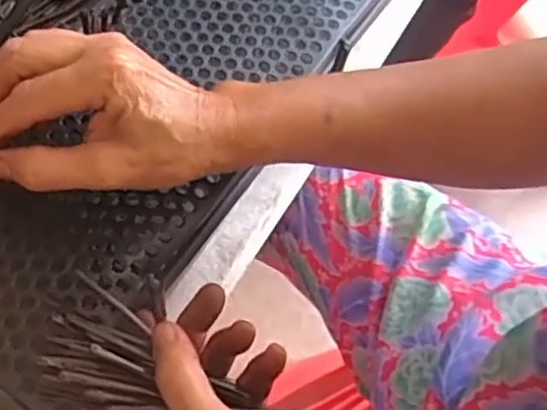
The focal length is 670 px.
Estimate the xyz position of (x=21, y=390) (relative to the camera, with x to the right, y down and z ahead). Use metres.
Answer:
(-0.121, 0.089, 0.318)

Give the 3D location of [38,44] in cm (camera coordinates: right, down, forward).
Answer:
(-11.0, -7.5, 29.9)

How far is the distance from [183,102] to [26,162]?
0.266 feet

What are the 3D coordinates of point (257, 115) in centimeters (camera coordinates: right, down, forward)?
(-0.9, -4.6, 34.1)

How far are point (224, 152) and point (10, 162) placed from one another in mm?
104

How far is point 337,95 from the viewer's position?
1.161ft

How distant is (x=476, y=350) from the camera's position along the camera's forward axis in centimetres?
44.1

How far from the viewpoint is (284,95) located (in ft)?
1.160

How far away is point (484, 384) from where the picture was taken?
1.264 ft

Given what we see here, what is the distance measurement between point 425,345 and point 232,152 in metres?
0.238

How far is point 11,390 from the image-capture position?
0.318 m

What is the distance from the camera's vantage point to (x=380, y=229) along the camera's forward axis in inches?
22.70

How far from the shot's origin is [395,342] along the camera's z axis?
517mm

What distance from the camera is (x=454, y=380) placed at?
433 mm

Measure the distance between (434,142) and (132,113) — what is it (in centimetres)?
16.5

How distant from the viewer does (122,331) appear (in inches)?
13.06
